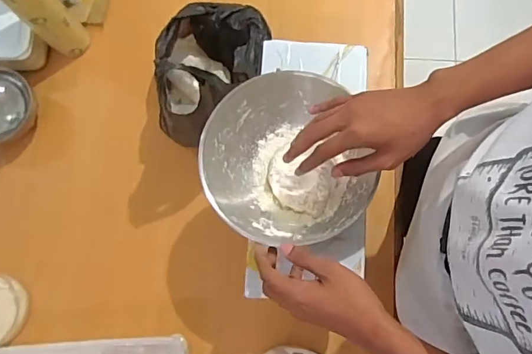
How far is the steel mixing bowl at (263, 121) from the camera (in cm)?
57.9
